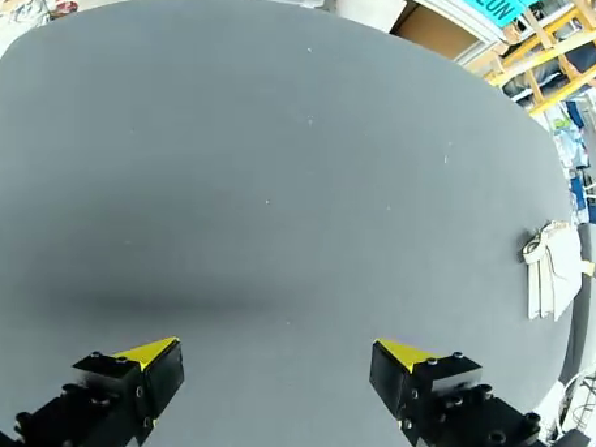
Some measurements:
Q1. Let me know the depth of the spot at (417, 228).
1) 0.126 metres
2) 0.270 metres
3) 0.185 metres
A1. 2) 0.270 metres

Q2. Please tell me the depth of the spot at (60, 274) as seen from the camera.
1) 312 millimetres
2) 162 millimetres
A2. 2) 162 millimetres

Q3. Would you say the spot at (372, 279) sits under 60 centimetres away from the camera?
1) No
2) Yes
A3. 2) Yes

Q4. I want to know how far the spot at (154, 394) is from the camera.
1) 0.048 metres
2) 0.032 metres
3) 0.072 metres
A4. 3) 0.072 metres

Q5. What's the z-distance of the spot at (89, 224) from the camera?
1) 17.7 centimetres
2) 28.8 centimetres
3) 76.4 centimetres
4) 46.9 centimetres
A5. 1) 17.7 centimetres

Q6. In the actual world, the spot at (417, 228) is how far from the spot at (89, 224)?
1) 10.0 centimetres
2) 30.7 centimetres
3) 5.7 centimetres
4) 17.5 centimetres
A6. 2) 30.7 centimetres

